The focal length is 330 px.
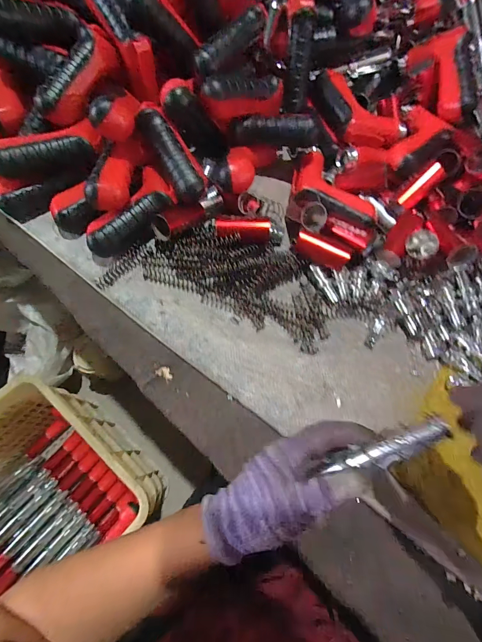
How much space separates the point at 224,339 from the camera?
1.192 feet

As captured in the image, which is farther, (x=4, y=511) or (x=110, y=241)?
(x=4, y=511)

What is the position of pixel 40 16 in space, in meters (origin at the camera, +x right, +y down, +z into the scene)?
(-0.223, -0.339, 0.363)

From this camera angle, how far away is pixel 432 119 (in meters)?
0.426

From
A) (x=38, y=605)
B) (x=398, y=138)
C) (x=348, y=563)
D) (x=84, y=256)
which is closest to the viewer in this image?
(x=38, y=605)

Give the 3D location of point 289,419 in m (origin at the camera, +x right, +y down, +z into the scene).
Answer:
(0.050, 0.102, 0.336)

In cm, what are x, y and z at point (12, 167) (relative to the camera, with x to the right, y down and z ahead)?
(-25.0, -16.7, 35.5)

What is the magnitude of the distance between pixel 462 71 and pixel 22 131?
55.3cm

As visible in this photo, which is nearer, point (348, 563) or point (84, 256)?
point (348, 563)

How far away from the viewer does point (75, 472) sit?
77.5cm

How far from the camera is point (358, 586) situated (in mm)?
293

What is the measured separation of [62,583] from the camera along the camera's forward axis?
0.822 ft

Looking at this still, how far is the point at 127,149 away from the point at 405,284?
14.22 inches

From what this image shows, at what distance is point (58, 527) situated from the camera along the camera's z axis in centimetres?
72.0

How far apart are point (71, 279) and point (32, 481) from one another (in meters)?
0.656

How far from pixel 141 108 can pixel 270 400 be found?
34.7cm

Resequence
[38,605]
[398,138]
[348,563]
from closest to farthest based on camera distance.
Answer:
[38,605]
[348,563]
[398,138]

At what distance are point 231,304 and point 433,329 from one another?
9.28 inches

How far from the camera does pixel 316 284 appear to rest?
0.392 m

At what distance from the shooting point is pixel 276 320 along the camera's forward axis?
376 mm

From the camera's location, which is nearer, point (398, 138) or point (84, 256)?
point (84, 256)

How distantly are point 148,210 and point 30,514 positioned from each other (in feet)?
2.488

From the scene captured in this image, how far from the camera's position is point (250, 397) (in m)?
0.342
